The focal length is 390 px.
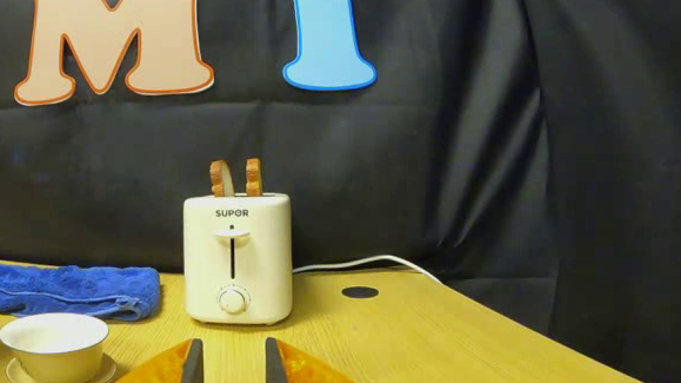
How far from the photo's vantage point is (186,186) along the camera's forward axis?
23.90 inches

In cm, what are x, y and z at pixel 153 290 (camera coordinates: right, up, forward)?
(-25.2, -16.0, 45.6)

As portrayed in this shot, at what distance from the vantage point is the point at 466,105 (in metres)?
0.67

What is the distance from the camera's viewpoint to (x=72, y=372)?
19.2 centimetres

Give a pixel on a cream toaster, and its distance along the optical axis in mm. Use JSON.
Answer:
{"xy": [238, 255], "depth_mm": 399}

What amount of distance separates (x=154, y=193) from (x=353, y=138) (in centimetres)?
36.7

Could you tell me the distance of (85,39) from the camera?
507mm

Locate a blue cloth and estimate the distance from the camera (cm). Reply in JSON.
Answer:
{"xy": [60, 291], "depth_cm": 38.2}

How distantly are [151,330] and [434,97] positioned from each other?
24.47 inches

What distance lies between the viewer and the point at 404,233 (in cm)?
69.1

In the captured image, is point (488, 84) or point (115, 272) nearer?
point (115, 272)

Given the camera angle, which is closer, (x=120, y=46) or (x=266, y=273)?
(x=266, y=273)

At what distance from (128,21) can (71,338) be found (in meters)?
0.60

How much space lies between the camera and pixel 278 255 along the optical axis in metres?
0.41

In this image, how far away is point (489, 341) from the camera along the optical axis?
35.8cm

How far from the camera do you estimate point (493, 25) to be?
0.66 metres

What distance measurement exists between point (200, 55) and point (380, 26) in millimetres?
342

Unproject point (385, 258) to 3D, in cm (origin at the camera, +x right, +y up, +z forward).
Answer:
(8.8, -14.0, 69.2)

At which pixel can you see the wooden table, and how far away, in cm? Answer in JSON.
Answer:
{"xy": [451, 372], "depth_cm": 29.9}

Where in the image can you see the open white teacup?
(57,343)

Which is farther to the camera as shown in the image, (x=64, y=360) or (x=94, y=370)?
(x=94, y=370)
